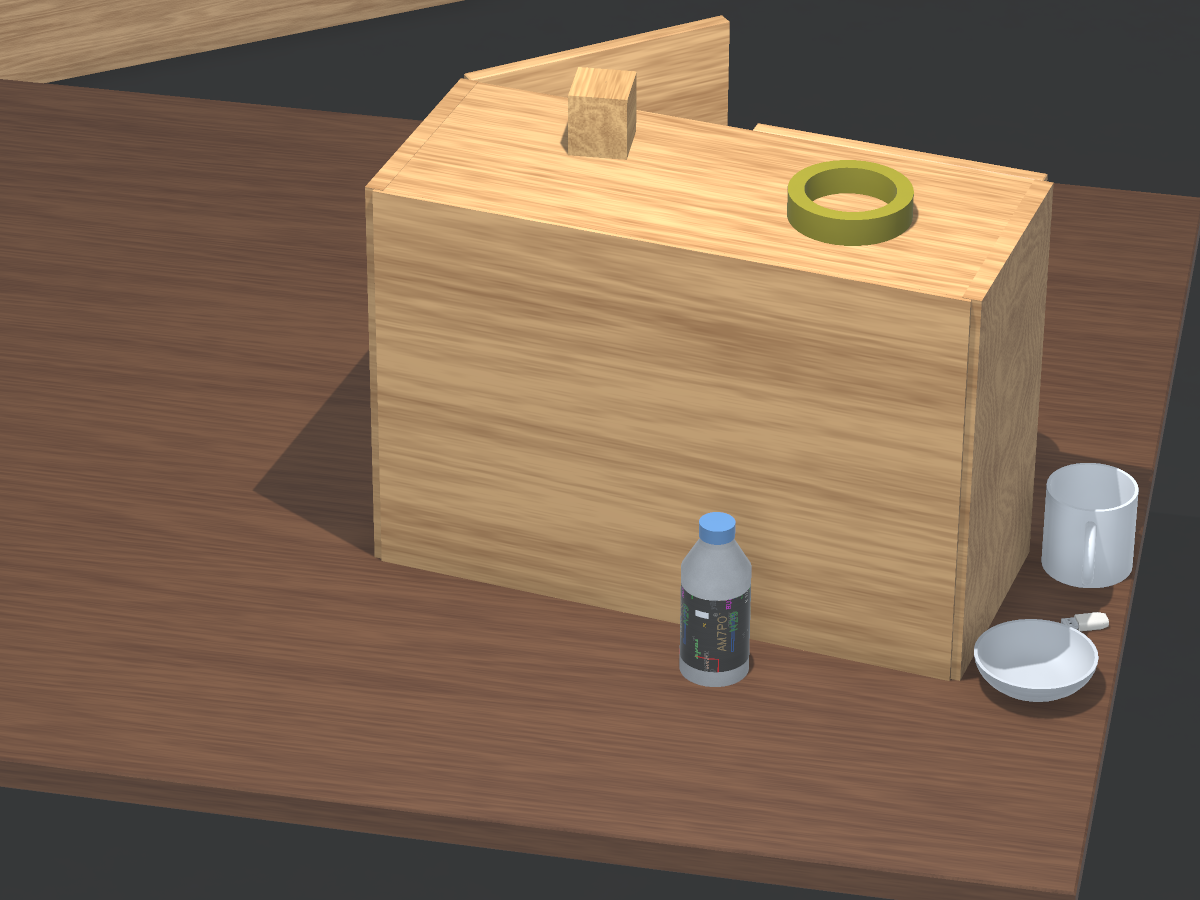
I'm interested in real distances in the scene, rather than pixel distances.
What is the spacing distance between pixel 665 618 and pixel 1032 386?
369 mm

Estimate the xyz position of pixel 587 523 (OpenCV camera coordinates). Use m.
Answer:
(-0.011, 0.062, 3.789)

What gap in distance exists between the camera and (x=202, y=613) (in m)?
3.818

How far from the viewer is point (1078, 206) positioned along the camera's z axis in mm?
4442

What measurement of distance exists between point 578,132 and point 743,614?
1.398 ft

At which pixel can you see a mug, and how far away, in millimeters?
[1089, 525], 3813 millimeters

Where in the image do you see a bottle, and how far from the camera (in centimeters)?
(715,606), 368.5 centimeters

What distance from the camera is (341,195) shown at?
175.37 inches

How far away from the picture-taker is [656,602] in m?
3.805

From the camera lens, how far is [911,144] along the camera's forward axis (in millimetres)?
6211

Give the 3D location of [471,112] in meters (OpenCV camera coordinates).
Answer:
(-0.110, -0.288, 3.817)

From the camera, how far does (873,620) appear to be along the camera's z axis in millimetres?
3733

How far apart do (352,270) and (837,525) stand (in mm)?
800

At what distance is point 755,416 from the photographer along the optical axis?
12.049ft

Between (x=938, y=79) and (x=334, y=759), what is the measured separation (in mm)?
2936

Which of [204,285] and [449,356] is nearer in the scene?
[449,356]

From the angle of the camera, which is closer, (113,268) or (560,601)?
(560,601)

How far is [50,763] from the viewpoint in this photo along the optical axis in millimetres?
3631

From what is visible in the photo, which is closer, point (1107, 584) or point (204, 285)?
point (1107, 584)
